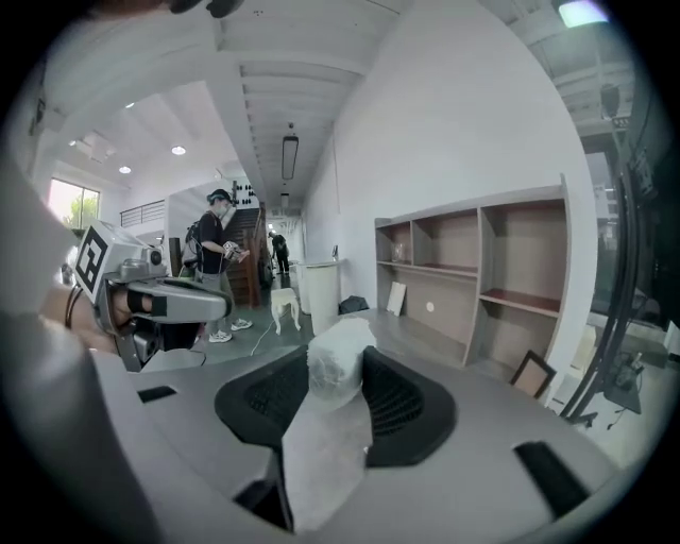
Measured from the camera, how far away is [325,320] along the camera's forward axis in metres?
1.524

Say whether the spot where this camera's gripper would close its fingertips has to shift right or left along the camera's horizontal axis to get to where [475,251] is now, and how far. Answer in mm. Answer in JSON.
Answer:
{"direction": "right", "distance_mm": 543}

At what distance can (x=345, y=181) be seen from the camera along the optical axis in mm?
1636

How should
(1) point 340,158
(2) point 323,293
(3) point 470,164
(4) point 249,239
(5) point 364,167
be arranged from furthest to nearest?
(4) point 249,239 > (1) point 340,158 > (2) point 323,293 > (5) point 364,167 > (3) point 470,164

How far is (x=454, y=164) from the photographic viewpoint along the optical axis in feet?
1.739

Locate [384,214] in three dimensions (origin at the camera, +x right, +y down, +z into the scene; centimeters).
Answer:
(30.9, -38.3, 108.1)

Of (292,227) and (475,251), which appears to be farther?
(292,227)

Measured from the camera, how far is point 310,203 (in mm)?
3610

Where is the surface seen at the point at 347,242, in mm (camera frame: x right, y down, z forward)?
(84, -284, 1775)

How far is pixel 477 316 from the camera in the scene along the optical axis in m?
0.434

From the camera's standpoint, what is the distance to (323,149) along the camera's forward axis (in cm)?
227.7

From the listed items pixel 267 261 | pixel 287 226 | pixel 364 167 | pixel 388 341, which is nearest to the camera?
pixel 388 341

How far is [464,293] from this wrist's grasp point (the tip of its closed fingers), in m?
0.726

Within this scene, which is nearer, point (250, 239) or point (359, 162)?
point (359, 162)

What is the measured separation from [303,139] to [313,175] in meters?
1.016

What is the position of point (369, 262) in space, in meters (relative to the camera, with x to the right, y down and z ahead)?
(0.251, -0.045, 1.381)

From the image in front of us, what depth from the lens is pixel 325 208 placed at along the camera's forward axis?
2.477 m

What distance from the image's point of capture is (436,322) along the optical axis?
744 millimetres

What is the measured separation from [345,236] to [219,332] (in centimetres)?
183.6

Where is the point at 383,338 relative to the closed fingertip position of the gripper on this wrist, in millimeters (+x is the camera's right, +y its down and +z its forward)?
(216, 292, 628)

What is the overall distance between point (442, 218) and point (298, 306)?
154.9 centimetres

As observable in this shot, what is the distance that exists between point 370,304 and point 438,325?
74.9 centimetres

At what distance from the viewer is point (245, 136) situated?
159.7cm

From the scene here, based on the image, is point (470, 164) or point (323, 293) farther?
point (323, 293)

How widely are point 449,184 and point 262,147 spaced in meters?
2.770

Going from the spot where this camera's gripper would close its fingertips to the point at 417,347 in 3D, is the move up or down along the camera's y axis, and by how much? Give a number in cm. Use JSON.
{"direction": "down", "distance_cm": 30.0}

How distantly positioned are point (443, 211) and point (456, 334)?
55.5 cm
